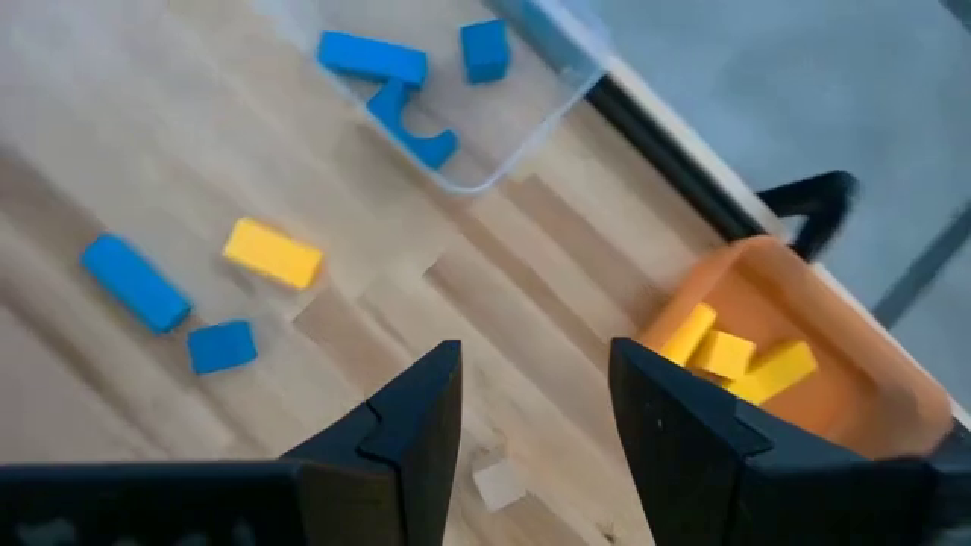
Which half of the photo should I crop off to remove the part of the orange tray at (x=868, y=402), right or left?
right

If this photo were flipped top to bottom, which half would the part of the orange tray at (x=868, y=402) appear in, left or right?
right

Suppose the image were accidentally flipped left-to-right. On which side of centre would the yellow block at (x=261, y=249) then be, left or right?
right

